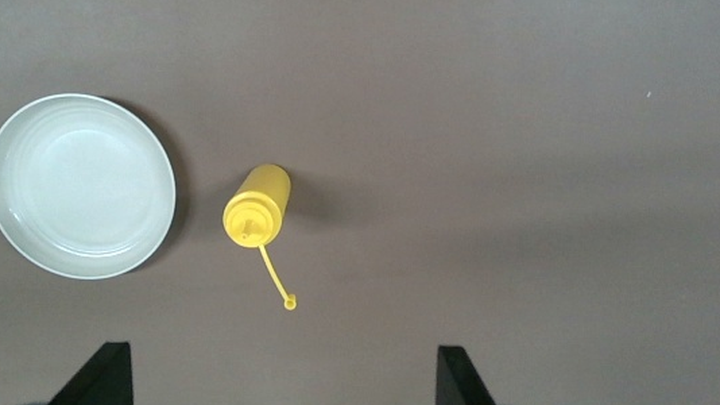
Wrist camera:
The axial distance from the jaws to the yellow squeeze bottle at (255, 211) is 0.25 meters.
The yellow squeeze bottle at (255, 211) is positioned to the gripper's left.
